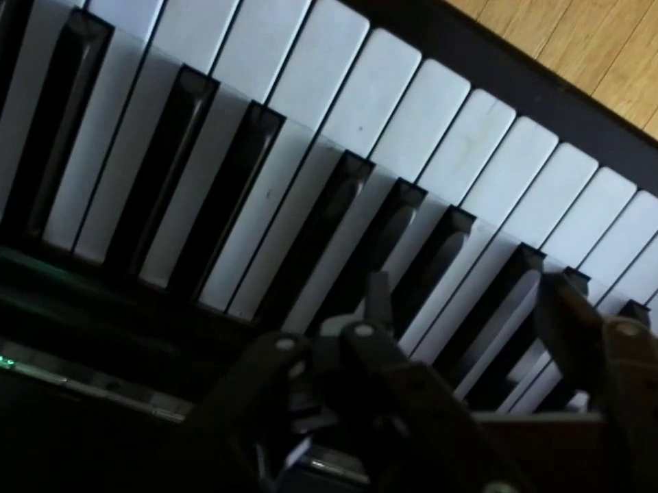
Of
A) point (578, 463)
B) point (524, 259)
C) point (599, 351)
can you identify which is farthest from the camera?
point (524, 259)

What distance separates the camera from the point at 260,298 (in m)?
0.243

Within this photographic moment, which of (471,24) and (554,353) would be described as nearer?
(554,353)

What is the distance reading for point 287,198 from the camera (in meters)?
0.224

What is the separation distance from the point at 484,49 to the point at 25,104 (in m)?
0.185

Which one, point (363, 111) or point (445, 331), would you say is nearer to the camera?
point (363, 111)

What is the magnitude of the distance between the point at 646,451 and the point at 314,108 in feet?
0.558

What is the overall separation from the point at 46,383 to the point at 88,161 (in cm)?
9.1

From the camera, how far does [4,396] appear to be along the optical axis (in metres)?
0.174

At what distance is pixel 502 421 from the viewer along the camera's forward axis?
0.301 ft

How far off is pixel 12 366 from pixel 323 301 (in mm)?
123

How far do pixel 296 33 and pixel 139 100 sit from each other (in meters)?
0.068

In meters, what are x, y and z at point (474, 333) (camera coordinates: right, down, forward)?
(0.072, 0.043, 0.243)

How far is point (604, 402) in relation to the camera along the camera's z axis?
9.9 cm

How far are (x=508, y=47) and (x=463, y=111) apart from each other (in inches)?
1.45

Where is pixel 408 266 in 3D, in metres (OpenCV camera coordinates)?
(0.038, 0.009, 0.235)

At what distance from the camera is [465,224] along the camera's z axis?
22.2 cm

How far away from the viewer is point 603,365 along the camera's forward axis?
0.344ft

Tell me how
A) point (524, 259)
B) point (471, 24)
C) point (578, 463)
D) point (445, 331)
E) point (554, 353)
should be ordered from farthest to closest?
point (445, 331), point (524, 259), point (471, 24), point (554, 353), point (578, 463)

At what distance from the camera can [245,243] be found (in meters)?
0.231

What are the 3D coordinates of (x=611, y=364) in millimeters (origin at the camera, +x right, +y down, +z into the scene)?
(57, 24, 98)

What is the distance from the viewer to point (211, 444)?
88 millimetres
